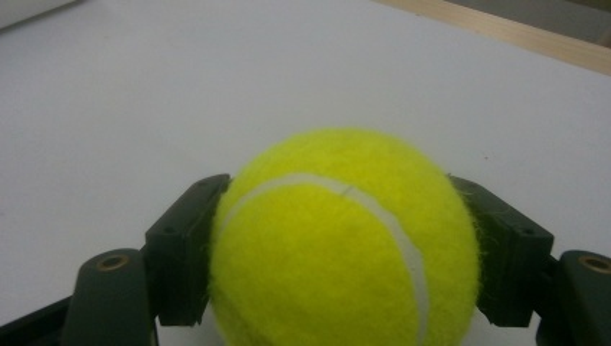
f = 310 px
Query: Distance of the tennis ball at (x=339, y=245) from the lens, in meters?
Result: 0.058 meters.
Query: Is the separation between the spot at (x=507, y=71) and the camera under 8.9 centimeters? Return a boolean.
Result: False
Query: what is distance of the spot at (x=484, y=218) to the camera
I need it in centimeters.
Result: 7.6 centimeters.
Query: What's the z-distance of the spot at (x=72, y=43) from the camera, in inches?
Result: 8.0 inches.
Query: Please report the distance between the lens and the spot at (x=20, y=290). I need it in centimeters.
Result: 10.9 centimeters.
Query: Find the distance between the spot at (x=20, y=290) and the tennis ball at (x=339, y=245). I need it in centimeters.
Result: 12.1 centimeters.
